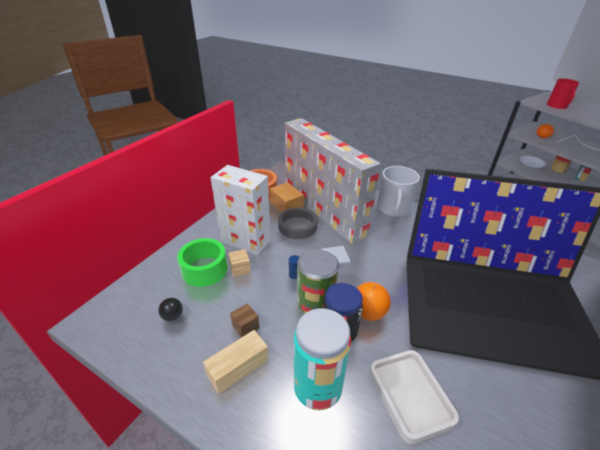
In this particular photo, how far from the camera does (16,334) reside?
4.961 ft

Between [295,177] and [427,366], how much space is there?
548 mm

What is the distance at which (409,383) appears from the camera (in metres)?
0.576

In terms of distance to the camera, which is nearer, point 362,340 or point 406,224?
point 362,340

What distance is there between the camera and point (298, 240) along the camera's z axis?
849 mm

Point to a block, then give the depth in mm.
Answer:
(286, 197), 902 mm

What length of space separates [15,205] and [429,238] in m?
0.830

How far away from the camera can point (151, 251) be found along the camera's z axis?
41.53 inches

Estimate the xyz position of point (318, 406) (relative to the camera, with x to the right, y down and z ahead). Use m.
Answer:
(0.027, 0.267, 0.530)

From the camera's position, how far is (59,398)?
51.40 inches

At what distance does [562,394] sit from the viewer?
22.39 inches

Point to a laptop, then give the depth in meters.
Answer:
[502,271], 0.762 meters

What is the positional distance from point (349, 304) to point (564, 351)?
1.256ft

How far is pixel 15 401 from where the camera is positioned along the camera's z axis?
129.5 centimetres

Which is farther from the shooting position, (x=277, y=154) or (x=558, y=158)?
(x=277, y=154)

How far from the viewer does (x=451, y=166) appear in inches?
106.00

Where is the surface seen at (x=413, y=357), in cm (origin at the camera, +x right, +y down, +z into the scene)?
(19.1, 22.2, 60.6)

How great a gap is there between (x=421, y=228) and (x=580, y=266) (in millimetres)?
375

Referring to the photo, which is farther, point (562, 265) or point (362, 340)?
point (562, 265)

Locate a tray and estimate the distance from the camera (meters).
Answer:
(412, 397), 0.559 meters
